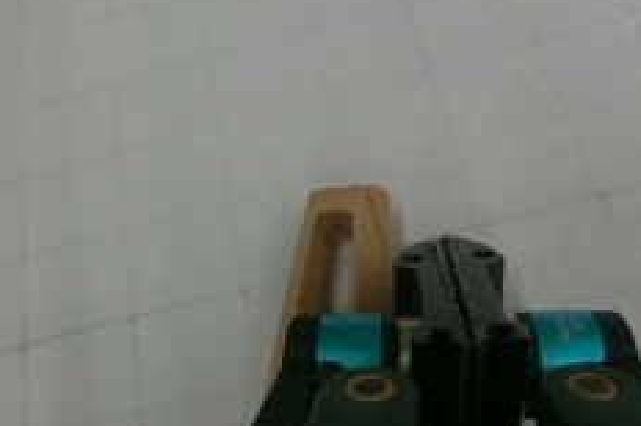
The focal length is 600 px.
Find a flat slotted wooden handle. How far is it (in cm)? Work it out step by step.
Pixel: (330, 258)
Endpoints: (291, 279), (391, 300)
Size in pixels = √((391 - 291)² + (300 - 279)²) = 102 px
Actual size ≈ 1.7 cm
Depth = focal length × actual size / size in pixels = 600 × 1.7 / 102 = 10.0 cm
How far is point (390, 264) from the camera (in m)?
0.099
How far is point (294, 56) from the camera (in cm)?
13.8
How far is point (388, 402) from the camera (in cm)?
6.3
